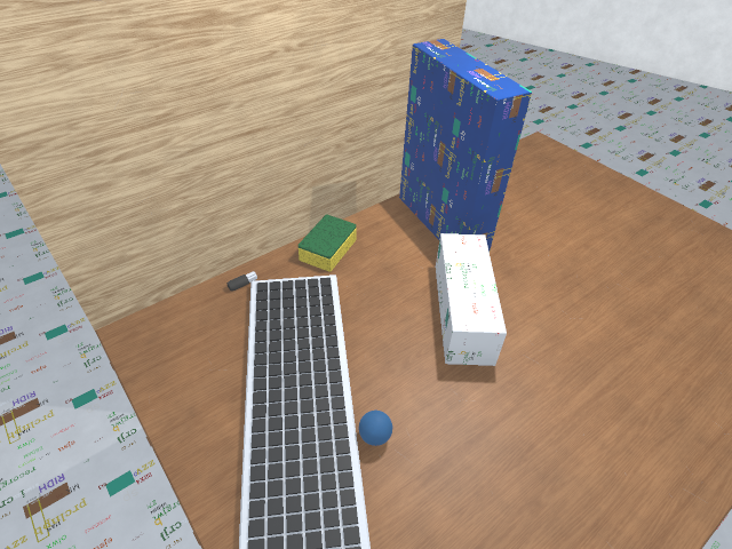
[request] how far away is the point at (248, 436) from the camera in this shot
In centimetres, please. A rough figure will do.
[reply] 58 cm
[request] How far does the camera sit from the point at (228, 196) (centimetres)? A rough figure will do.
[reply] 106 cm
[request] Give the depth of the keyboard seen at (300, 422) relative to the camera. In centimetres, please. A rough figure will do.
[reply] 59 cm
[request] Which one's nearer, the point at (580, 359) or the sponge seen at (327, 243)?
[reply] the point at (580, 359)
